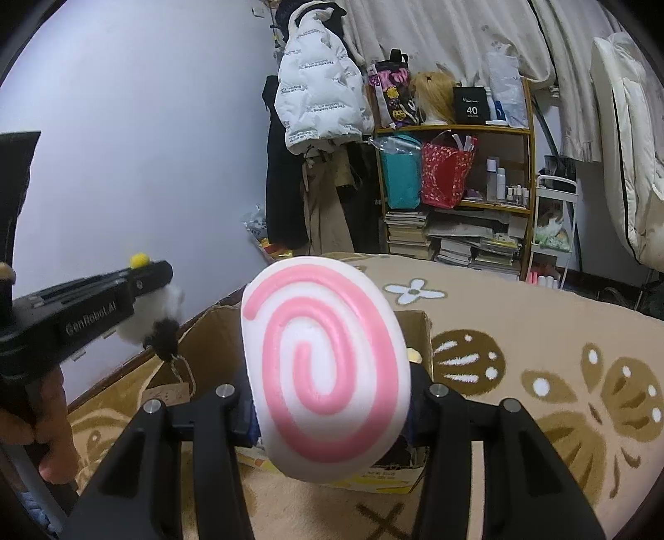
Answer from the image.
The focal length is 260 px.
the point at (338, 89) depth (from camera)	0.763 m
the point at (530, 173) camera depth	0.722 m
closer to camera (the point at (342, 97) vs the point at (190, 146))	the point at (342, 97)
